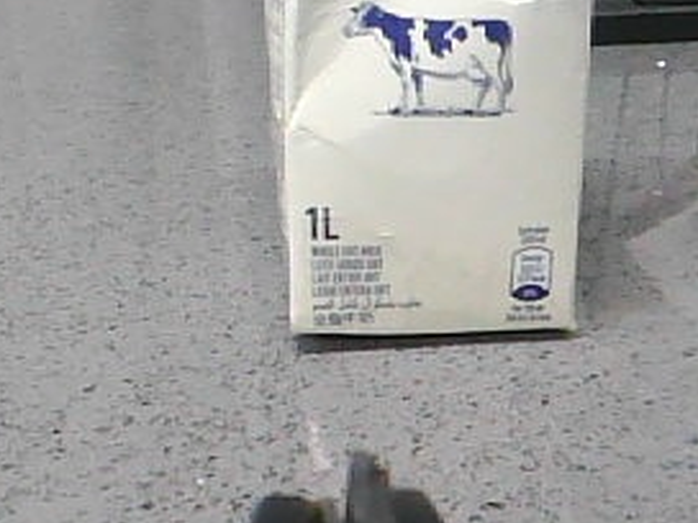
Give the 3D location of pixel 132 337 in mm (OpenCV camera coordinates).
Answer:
(-58, 20, 335)

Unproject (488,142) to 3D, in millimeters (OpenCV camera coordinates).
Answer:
(33, -28, 298)

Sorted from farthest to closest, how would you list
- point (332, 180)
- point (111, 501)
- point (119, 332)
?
point (119, 332) > point (332, 180) > point (111, 501)

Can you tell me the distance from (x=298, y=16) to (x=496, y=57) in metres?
0.046

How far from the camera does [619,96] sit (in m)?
0.515

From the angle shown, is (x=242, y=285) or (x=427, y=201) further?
(x=242, y=285)

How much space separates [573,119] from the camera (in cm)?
29.7

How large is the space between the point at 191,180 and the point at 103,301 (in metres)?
0.098

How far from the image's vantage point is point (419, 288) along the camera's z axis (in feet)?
1.029

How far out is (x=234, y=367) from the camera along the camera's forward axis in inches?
12.49

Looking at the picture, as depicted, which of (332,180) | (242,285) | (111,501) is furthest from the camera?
(242,285)

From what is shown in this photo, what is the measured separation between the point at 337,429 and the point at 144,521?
0.170 feet

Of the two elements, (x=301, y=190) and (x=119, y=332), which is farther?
(x=119, y=332)

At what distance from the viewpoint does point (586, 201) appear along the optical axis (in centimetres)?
41.4

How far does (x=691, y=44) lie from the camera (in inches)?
22.81

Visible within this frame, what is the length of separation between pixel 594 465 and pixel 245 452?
0.077 meters

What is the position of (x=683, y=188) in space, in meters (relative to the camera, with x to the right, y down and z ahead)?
(0.111, -0.024, 0.421)

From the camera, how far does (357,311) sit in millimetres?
315

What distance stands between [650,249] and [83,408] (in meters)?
0.174

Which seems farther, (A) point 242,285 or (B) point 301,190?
(A) point 242,285

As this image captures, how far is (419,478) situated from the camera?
0.270 m

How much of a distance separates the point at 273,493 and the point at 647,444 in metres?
0.084

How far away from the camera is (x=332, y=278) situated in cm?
31.2
